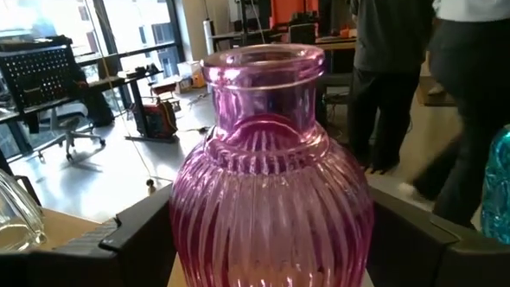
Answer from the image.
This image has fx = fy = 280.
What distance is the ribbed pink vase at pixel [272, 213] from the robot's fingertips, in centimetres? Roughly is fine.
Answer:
4 centimetres
